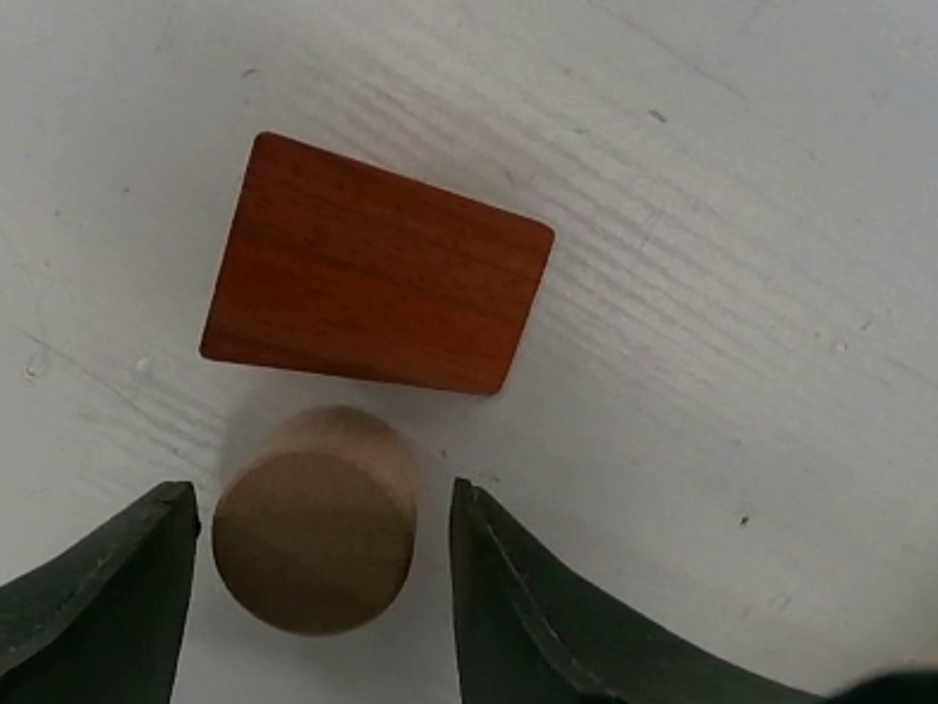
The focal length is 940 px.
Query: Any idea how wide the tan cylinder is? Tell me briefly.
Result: A gripper closing on the tan cylinder needs an opening of about 1.1 in.
